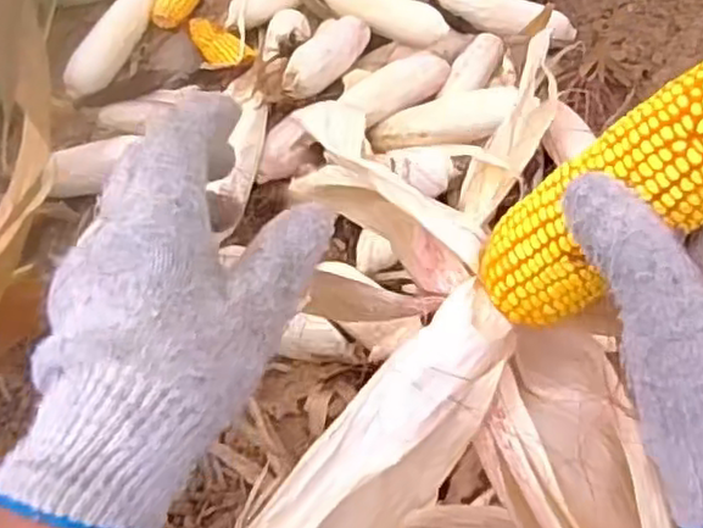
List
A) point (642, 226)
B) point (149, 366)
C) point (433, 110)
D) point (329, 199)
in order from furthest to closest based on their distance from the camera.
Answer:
point (433, 110) → point (329, 199) → point (149, 366) → point (642, 226)

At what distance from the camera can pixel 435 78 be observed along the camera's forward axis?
0.963m

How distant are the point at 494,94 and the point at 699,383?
2.409 ft

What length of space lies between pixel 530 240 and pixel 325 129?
4.97 inches

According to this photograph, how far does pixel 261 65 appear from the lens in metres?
0.930

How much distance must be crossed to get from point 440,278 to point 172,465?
140mm

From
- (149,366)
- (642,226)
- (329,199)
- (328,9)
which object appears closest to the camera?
(642,226)

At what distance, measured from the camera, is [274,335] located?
1.069 feet

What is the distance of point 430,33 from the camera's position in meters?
0.995

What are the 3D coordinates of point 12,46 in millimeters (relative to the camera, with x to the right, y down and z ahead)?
(-202, -133, 487)

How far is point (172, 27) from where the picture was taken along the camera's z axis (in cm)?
106.6

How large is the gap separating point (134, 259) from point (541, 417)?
18.9cm

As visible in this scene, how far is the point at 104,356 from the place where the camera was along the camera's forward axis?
0.989 feet

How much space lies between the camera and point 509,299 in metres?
0.333

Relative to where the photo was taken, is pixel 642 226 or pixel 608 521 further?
pixel 608 521

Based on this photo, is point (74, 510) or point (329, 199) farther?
point (329, 199)

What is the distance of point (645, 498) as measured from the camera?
32.0cm

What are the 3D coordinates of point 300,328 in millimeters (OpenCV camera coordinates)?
(-46, 60, 782)

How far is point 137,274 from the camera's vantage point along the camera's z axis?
1.016 ft

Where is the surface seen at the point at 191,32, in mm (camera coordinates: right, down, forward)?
(-208, -307, 1024)

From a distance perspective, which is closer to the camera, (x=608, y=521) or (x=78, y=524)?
(x=78, y=524)

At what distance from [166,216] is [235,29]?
0.756 m

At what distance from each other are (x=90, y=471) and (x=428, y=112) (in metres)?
0.730
